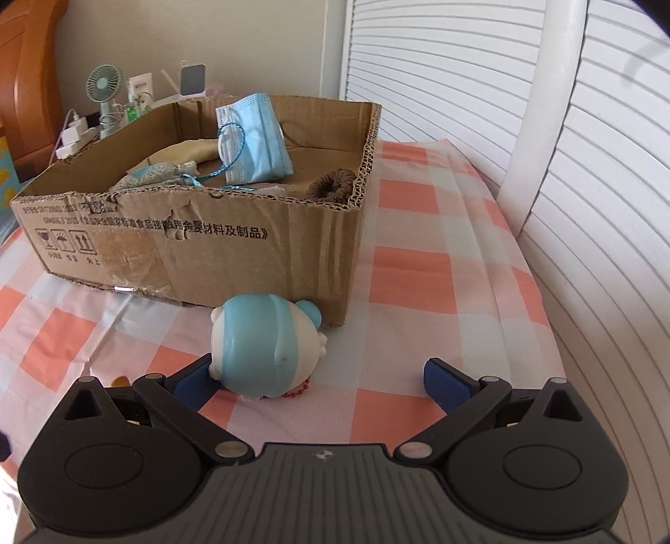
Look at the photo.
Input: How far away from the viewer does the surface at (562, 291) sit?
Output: ~0.240 metres
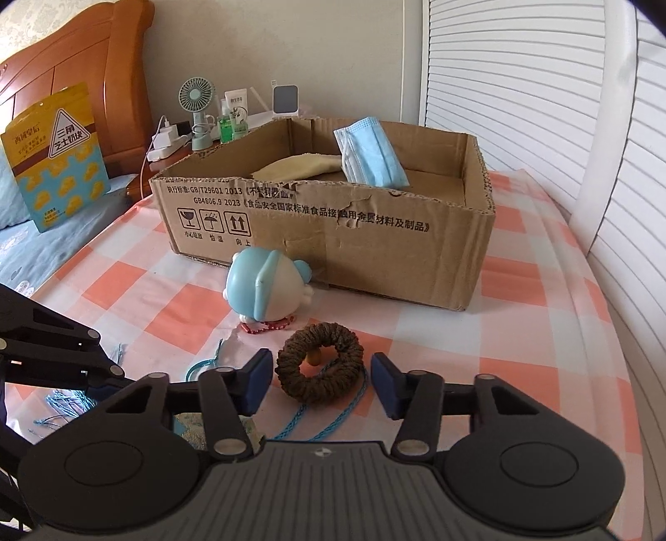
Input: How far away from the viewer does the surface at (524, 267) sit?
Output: ~0.226 metres
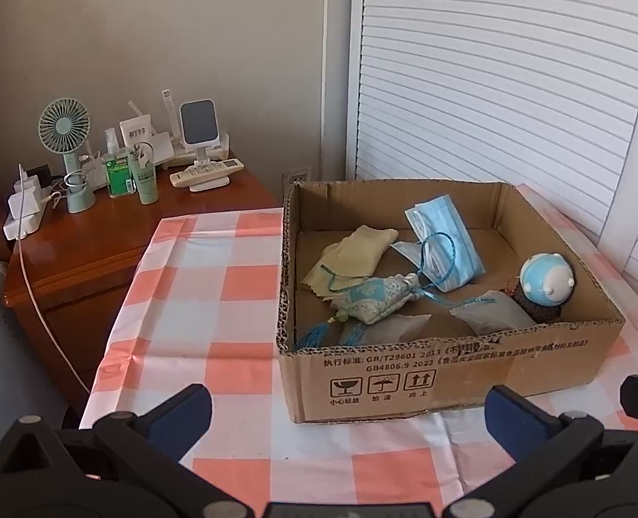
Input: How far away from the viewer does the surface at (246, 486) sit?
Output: ~0.246 metres
